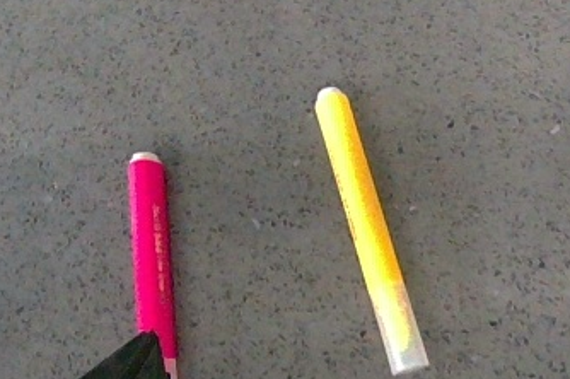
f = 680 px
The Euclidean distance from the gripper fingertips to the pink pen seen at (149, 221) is twenty-three centimetres.
